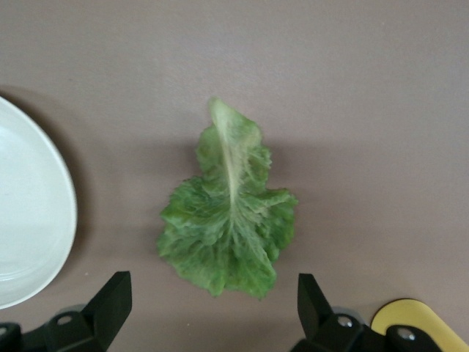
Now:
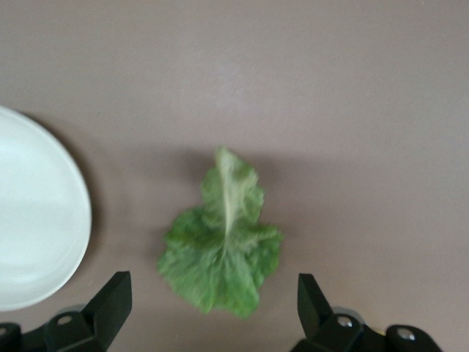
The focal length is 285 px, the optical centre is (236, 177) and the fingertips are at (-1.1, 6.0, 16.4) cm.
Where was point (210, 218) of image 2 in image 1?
[211, 186]
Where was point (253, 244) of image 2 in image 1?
[264, 213]
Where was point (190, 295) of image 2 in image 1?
[198, 277]
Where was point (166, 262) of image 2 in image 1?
[167, 242]
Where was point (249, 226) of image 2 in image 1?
[257, 192]
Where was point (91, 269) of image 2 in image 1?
[84, 260]
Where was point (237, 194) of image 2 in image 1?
[240, 154]
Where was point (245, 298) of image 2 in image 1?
[260, 276]
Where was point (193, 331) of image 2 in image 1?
[206, 317]
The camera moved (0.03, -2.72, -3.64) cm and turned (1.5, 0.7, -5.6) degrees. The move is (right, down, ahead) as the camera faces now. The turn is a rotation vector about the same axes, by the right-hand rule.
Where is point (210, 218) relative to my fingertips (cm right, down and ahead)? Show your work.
Same point in image 1: (211, 186)
Lens distortion: small
Corrected for the turn = (211, 186) rotated by (-1.5, -0.7, 5.6) degrees = (206, 191)
Disparity in y = 191 − 218 = -27 px
Pixels from centre = 191 − 177 = 14 px
Depth = (focal length × move down − pixels from centre × move ahead) / disparity = (285 × (-2.72) − 14 × (-3.64)) / (-27) = (-775.2 − (-50.96)) / (-27) = -724.24 / (-27) = 26.8 cm
Right of the camera = (x − centre x) × depth / focal length = (210 − 236) × 26.8 / 285 = -2.4 cm
Down from the camera = (y − centre y) × depth / focal length = (218 − 177) × 26.8 / 285 = 3.9 cm
From the fingertips = (right, down, depth) − fingertips = (-2.4, 3.9, 26.8) − (-1.1, 6.0, 16.4) = (-1.3, -2.1, 10.4) cm
Would closing now pinch that exact spot? no
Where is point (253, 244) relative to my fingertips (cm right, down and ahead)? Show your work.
Same point in image 1: (264, 213)
Lens distortion: small
Corrected for the turn = (264, 213) rotated by (-1.5, -0.7, 5.6) degrees = (257, 223)
Disparity in y = 223 − 244 = -21 px
Pixels from centre = 223 − 177 = 46 px
Depth = (focal length × move down − pixels from centre × move ahead) / disparity = (285 × (-2.72) − 46 × (-3.64)) / (-21) = (-775.2 − (-167.44)) / (-21) = -607.76 / (-21) = 28.9 cm
Right of the camera = (x − centre x) × depth / focal length = (253 − 236) × 28.9 / 285 = 1.7 cm
Down from the camera = (y − centre y) × depth / focal length = (244 − 177) × 28.9 / 285 = 6.8 cm
From the fingertips = (right, down, depth) − fingertips = (1.7, 6.8, 28.9) − (-1.1, 6.0, 16.4) = (2.8, 0.8, 12.5) cm
Would closing now pinch that exact spot? no
